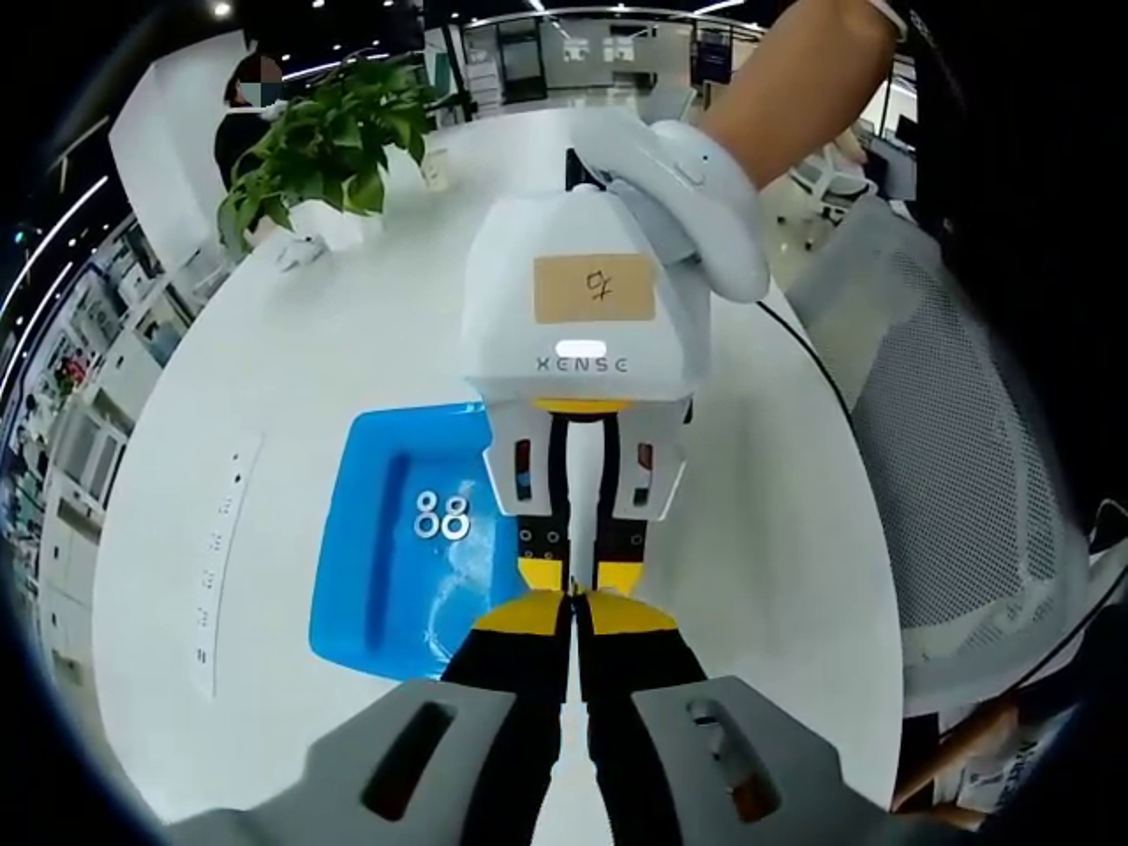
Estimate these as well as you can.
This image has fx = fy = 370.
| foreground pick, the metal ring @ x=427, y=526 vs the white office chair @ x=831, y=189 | the metal ring |
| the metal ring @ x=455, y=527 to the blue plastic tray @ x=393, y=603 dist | 0.070 m |
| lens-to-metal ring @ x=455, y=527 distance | 0.237 m |
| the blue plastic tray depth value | 0.208 m |
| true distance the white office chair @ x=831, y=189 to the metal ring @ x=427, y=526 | 2.314 m |
